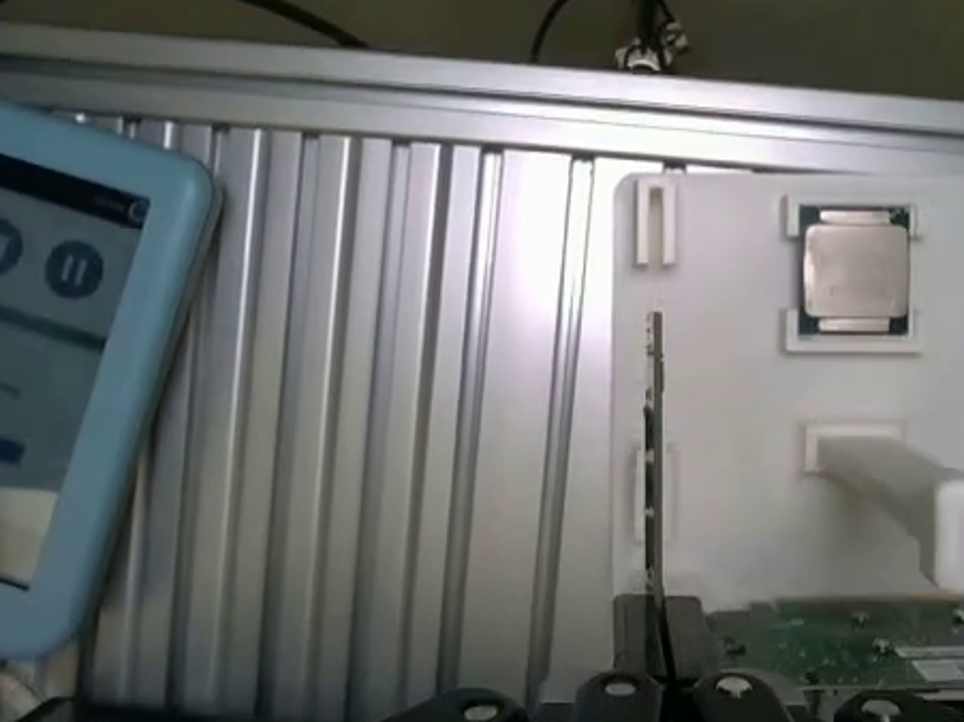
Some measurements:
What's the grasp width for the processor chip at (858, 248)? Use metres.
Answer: 0.043 metres wide.
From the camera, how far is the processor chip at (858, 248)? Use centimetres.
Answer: Approximately 34.2 centimetres.
